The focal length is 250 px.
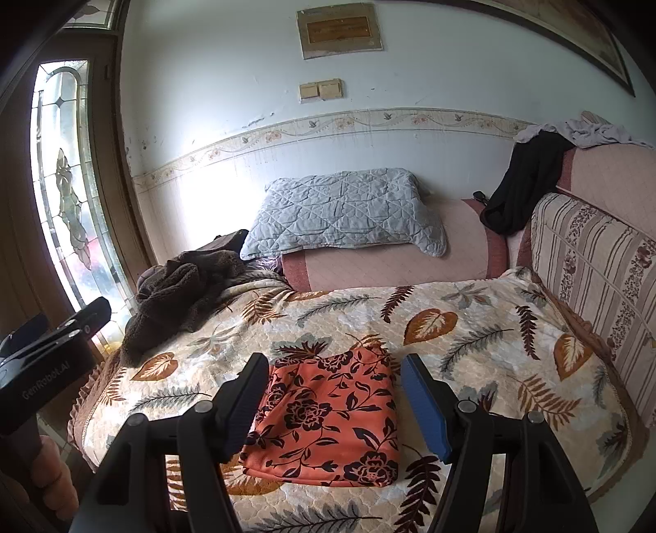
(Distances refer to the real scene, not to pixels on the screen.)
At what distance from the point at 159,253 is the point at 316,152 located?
103.2cm

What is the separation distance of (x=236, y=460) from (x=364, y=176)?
912 millimetres

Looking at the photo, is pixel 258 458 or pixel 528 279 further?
pixel 528 279

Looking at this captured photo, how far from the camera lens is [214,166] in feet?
3.20

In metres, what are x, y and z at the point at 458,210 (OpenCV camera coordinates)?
(0.467, -0.294, 0.820)

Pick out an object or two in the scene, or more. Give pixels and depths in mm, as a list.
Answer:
- bed (492, 328): 539 mm

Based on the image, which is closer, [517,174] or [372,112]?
[517,174]

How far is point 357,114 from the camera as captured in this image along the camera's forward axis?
81.9 cm

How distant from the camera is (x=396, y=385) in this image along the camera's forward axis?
1.502 feet

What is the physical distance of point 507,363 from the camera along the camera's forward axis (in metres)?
0.44

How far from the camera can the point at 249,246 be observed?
782mm

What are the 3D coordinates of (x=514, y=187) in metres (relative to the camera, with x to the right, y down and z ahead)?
(0.637, -0.359, 0.662)

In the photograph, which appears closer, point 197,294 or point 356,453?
point 356,453

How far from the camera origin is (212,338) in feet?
2.12

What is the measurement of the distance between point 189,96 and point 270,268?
0.96 metres

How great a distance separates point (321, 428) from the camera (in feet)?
1.15

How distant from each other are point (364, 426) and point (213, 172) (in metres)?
1.16

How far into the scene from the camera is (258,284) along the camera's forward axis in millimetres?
839
